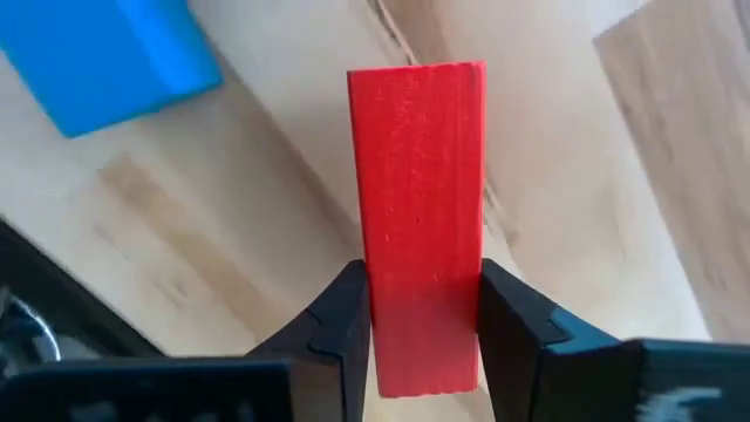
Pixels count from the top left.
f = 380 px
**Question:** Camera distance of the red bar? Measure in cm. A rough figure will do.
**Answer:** Relative to the camera, the red bar sits at a depth of 9 cm.

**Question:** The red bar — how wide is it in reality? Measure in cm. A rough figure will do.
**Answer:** The red bar has a width of 3 cm.

